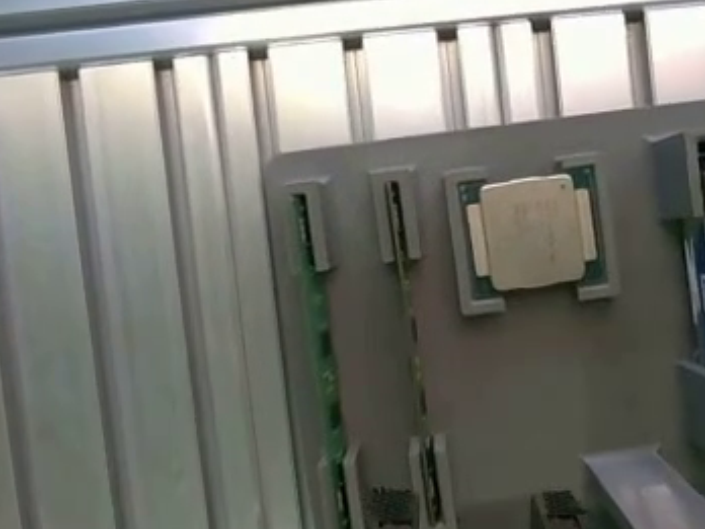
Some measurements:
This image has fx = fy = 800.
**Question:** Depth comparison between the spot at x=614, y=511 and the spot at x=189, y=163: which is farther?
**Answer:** The spot at x=189, y=163

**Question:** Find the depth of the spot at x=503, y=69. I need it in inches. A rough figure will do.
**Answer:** 13 inches

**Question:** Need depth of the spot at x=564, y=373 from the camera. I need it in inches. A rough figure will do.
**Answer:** 13 inches

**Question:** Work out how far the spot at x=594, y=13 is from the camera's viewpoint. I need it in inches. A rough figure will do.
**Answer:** 13 inches

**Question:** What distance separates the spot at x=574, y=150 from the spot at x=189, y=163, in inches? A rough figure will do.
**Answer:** 6 inches

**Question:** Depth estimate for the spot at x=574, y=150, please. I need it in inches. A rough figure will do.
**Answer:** 13 inches

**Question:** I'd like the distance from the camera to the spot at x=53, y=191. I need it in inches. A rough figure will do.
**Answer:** 14 inches

